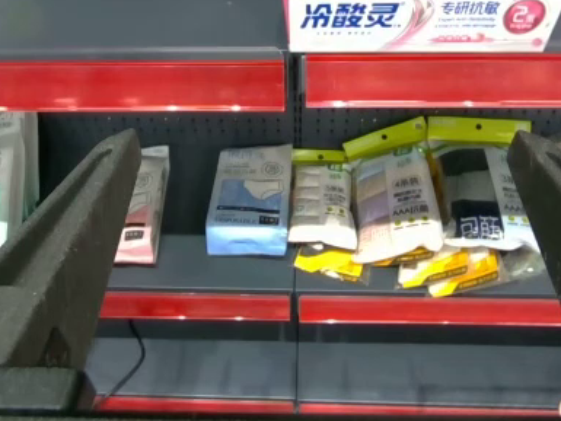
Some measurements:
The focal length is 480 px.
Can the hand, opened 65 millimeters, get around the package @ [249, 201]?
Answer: no
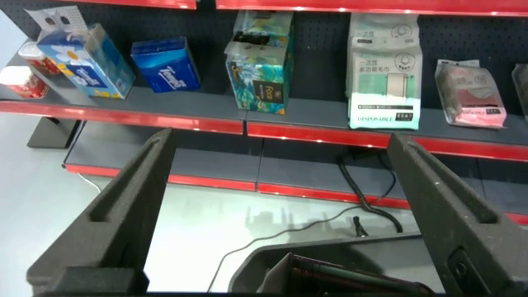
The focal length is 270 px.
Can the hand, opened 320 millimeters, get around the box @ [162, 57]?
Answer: yes
